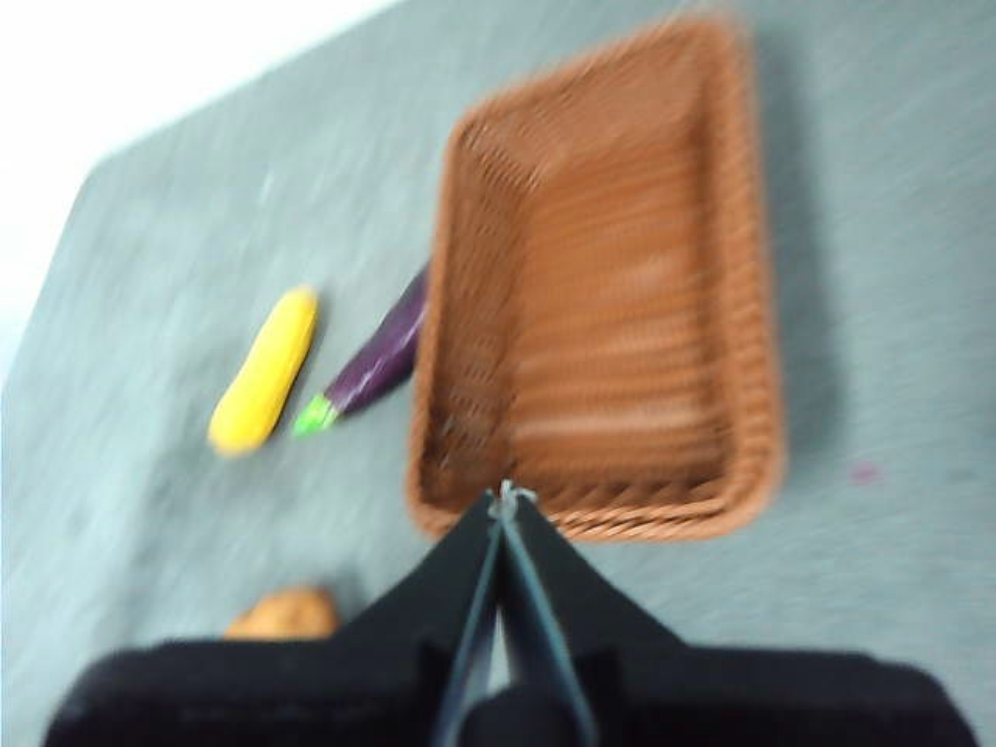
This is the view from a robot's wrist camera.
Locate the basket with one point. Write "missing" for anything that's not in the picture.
<601, 298>
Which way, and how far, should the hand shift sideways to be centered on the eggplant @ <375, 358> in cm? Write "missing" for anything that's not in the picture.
Roughly 9.3cm left for the eggplant @ <375, 358>.
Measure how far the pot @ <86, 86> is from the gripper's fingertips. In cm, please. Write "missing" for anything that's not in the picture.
missing
